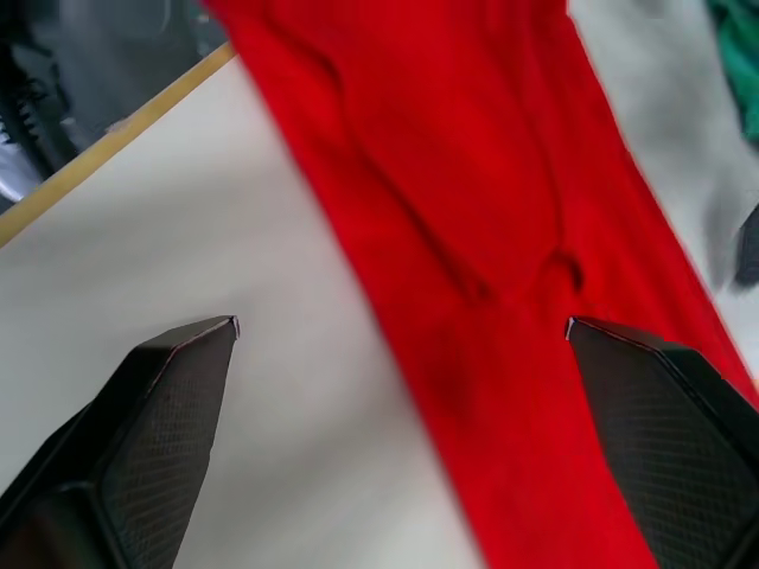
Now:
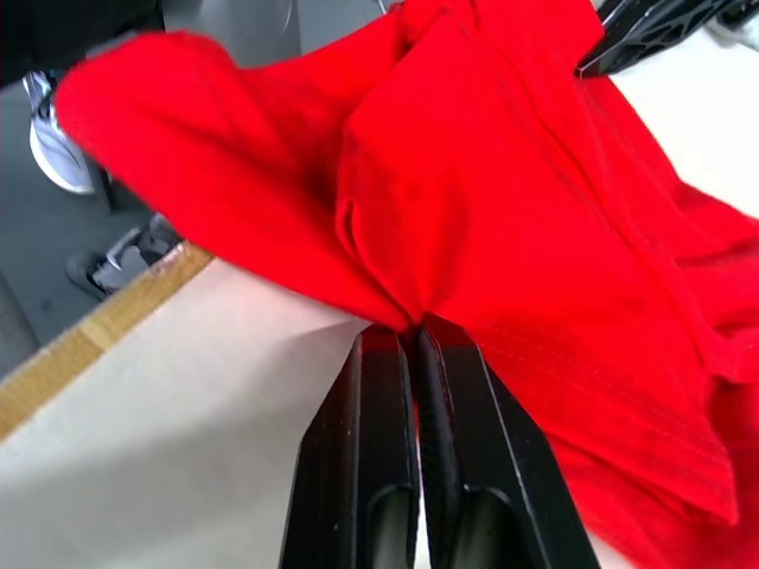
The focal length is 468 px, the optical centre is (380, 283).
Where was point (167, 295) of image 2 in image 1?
moved
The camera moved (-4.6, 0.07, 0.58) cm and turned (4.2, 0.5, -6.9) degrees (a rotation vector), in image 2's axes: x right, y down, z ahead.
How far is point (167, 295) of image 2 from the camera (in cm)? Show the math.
Match in image 1: it moved, so can't triangulate
Estimated depth ≈ 8.0 cm
